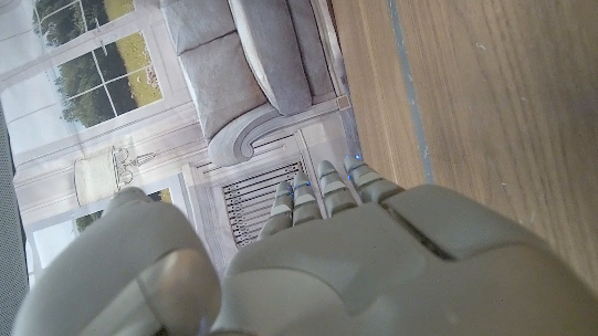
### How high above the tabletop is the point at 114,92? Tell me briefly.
It's 52 centimetres up.

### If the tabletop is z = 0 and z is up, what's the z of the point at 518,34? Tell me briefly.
It's 0 centimetres up.

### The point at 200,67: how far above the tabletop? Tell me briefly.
Its height is 31 centimetres.

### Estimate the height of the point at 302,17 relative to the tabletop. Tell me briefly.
Its height is 7 centimetres.

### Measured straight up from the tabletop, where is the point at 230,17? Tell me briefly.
It's 22 centimetres up.

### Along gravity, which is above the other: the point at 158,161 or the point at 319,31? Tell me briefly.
The point at 158,161 is higher.

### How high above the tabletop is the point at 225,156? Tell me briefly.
Its height is 29 centimetres.

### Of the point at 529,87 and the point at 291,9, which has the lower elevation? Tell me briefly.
The point at 529,87 is lower.

